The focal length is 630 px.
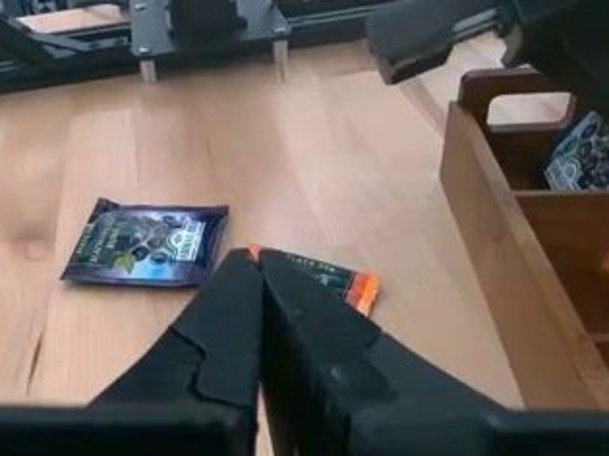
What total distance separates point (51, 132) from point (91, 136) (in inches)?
1.33

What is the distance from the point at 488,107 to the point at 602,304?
0.367ft

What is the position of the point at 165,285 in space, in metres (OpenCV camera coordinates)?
(-0.067, 0.027, 0.298)

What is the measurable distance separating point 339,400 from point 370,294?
0.748ft

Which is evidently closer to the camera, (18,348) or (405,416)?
(405,416)

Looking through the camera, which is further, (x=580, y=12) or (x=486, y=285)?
(x=486, y=285)

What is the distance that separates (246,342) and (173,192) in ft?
0.977

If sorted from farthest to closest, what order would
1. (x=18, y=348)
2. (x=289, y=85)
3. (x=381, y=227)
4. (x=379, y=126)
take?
(x=289, y=85), (x=379, y=126), (x=381, y=227), (x=18, y=348)

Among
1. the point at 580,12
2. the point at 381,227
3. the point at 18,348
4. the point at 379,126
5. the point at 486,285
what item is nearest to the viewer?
the point at 580,12

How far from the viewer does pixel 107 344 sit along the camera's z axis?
0.896ft

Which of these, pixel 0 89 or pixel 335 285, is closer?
pixel 335 285

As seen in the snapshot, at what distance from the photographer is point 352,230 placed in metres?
0.334

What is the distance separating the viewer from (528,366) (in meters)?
0.247

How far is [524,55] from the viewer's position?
9.96 inches

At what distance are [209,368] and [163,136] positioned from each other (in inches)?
14.43

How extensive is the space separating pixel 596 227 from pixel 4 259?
281 millimetres

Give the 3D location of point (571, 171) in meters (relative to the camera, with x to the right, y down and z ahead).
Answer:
(0.123, -0.027, 0.317)

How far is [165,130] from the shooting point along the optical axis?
420mm

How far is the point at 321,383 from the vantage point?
7.1 centimetres

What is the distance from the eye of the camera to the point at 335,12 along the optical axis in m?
0.538

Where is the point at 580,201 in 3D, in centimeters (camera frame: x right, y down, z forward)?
(11.1, -1.1, 27.8)

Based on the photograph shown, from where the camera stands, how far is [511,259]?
26.2 centimetres

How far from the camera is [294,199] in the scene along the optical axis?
35.5 centimetres
